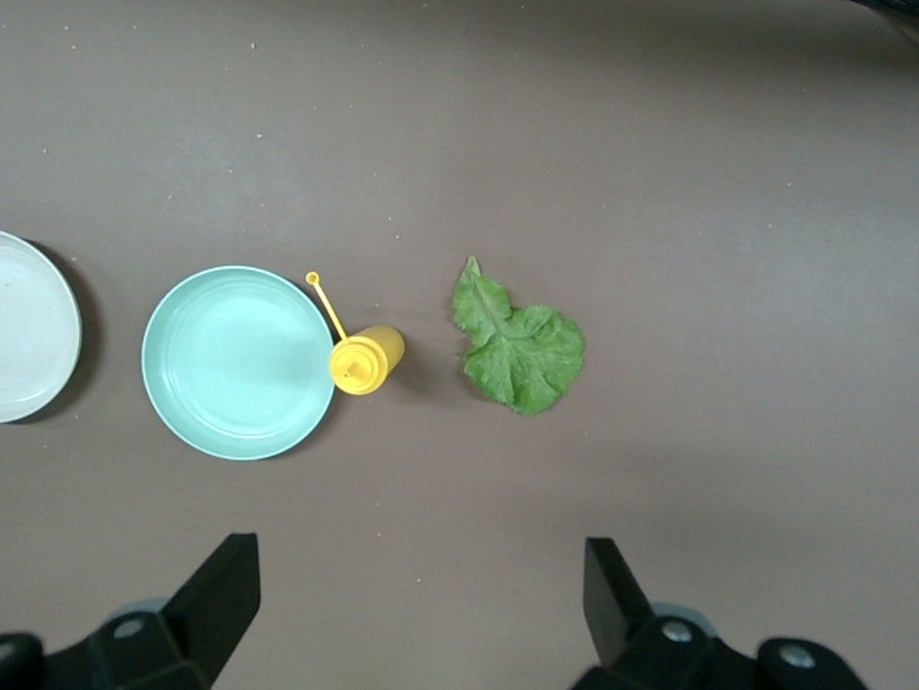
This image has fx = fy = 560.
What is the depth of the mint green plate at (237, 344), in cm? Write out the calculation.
True size ~ 19.7 cm
Opposite edges: (238, 266), (238, 459)
Apparent size = 459 - 266 = 193 px
Depth = focal length * true size / apparent size = 560 * 19.7 / 193 = 57.2 cm
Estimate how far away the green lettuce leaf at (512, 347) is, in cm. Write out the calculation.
True size ~ 14.2 cm
Opposite edges: (454, 310), (569, 384)
Apparent size = sqrt((569 - 454)**2 + (384 - 310)**2) = 137 px
Depth = focal length * true size / apparent size = 560 * 14.2 / 137 = 58.0 cm
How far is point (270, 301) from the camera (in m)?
0.570
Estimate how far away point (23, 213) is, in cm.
57.0
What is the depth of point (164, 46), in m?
0.555
